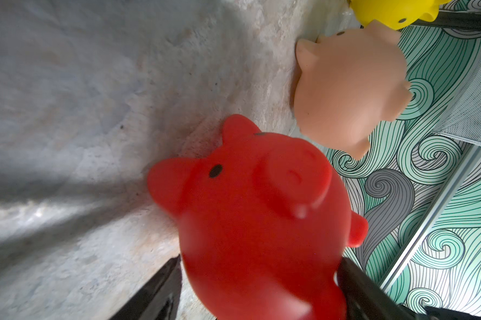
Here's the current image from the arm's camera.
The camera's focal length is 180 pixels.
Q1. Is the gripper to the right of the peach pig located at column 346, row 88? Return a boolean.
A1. False

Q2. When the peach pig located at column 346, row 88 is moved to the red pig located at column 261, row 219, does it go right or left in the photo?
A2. Left.

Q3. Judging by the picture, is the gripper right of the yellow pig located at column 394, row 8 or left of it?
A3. Left.

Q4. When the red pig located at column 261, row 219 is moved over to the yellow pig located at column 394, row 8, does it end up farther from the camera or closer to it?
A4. Farther.

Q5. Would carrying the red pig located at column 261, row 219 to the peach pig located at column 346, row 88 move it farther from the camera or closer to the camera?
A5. Farther.

